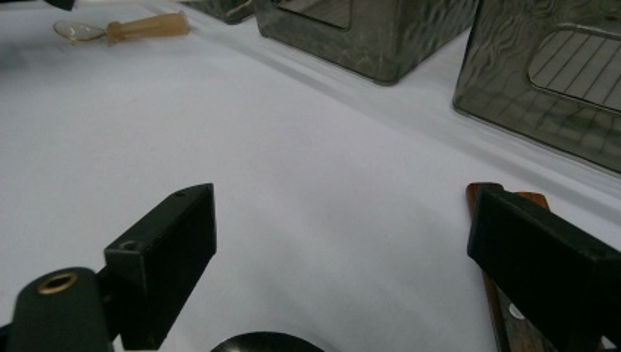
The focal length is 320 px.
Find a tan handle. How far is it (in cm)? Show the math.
Location: (167, 25)
Edge pixels: (108, 32), (186, 22)
Span in the image = √((186 − 108)² + (32 − 22)²) = 79 px
Actual span ≈ 7.9 cm
Distance from the camera = focal length × actual span ÷ span in the image = 320 × 7.9 ÷ 79 = 32.0 cm
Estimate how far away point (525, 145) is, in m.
0.174
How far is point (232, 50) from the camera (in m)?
0.280
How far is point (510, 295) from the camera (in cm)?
7.8
